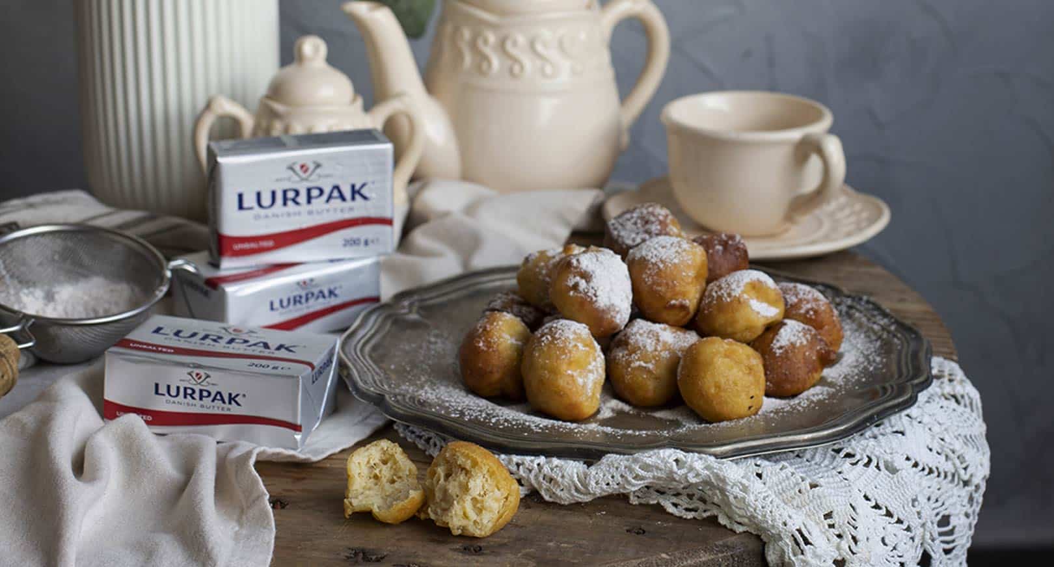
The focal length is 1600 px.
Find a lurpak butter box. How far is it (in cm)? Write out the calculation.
Pixel: (222, 380)
Edge pixels: (107, 372), (334, 389)
Size in the image = sqrt((334 - 107)^2 + (389 - 372)^2) = 228 px
Actual size: about 11.2 cm
Depth = focal length * actual size / size in the image = 1600 * 11.2 / 228 = 78.6 cm
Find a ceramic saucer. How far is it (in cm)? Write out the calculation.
Pixel: (800, 230)
Edge pixels: (604, 207), (880, 230)
Size in the image = sqrt((880 - 604)^2 + (230 - 207)^2) = 277 px
Actual size: about 18.5 cm
Depth = focal length * actual size / size in the image = 1600 * 18.5 / 277 = 106.9 cm
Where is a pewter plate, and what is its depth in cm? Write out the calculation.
Pixel: (438, 397)
Edge pixels: (345, 368), (922, 389)
Size in the image = sqrt((922 - 345)^2 + (389 - 368)^2) = 577 px
Actual size: about 29.1 cm
Depth = focal length * actual size / size in the image = 1600 * 29.1 / 577 = 80.7 cm
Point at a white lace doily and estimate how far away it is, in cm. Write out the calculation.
Pixel: (812, 488)
Edge pixels: (399, 433), (986, 480)
Size in the image = sqrt((986 - 399)^2 + (480 - 433)^2) = 589 px
Actual size: about 27.5 cm
Depth = focal length * actual size / size in the image = 1600 * 27.5 / 589 = 74.7 cm
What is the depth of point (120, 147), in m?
1.046
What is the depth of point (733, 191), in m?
1.018
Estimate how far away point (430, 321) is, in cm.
90.8
